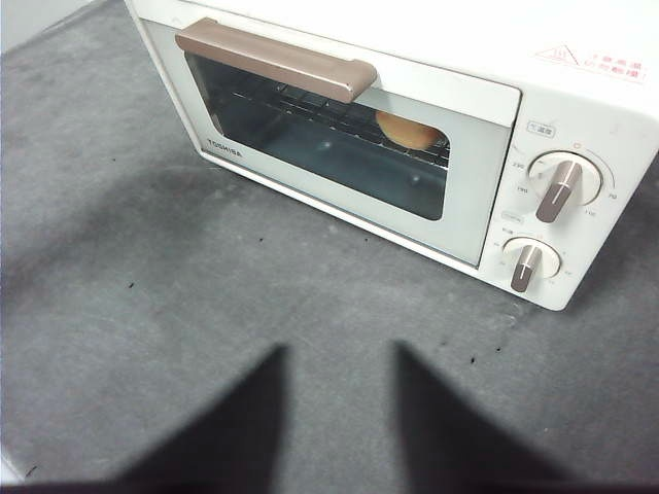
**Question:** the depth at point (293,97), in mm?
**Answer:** About 500 mm.

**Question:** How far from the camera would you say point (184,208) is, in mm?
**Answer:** It's 471 mm away.

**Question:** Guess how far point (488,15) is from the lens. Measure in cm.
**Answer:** I'd say 24.7 cm.

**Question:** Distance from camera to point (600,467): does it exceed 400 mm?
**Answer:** nope

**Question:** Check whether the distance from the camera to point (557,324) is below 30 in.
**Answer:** yep

